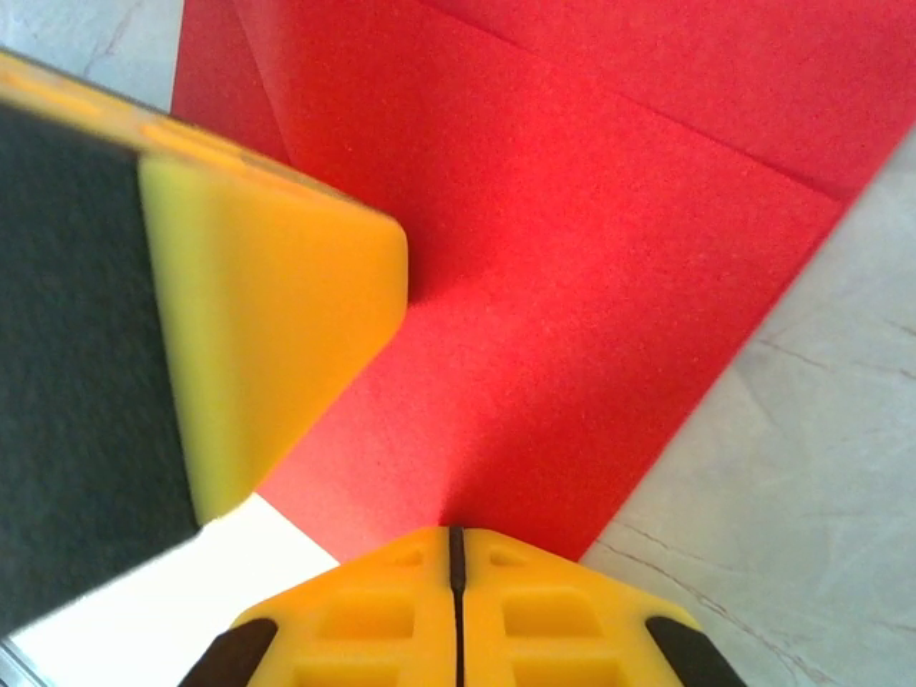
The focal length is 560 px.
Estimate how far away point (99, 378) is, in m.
0.043
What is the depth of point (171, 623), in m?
0.145
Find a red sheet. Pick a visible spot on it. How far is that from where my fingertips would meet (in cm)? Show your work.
Where the fingertips would meet: pixel (460, 557), depth ≈ 9.3 cm
Red sheet: pixel (603, 249), depth ≈ 6.5 cm
Ahead = object depth − fingertip depth = 6.5 − 9.3 = -2.8 cm
Right of the fingertips ≈ 1.6 cm
Down from the fingertips ≈ -4.6 cm
Straight-line distance = √(ahead² + right² + down²) = √((-2.8)² + 1.6² + (-4.6)²) = 5.6 cm
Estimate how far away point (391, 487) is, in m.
0.092
